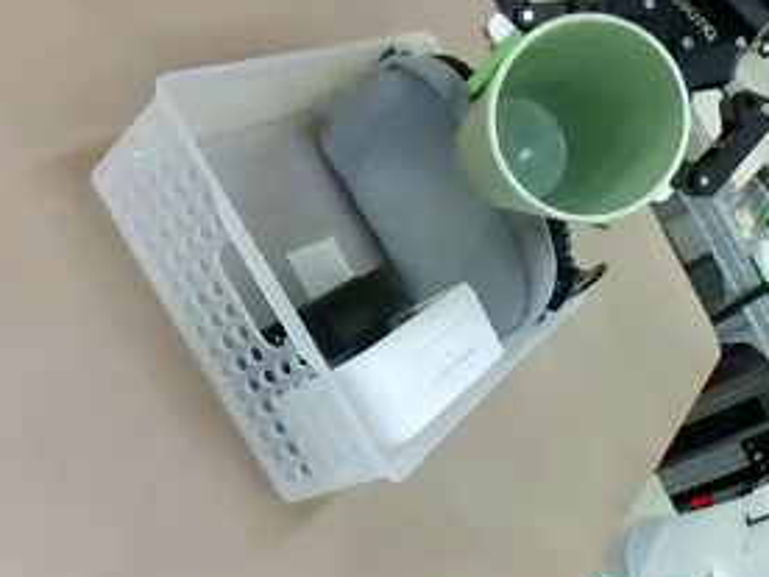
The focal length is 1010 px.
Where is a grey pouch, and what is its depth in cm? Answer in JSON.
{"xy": [388, 126], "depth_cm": 60.9}
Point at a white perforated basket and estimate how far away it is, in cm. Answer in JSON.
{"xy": [266, 182], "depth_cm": 57.4}
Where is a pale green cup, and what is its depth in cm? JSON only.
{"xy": [575, 135], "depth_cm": 48.3}
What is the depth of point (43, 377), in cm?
41.3
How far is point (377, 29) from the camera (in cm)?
74.9
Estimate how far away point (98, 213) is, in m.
0.468
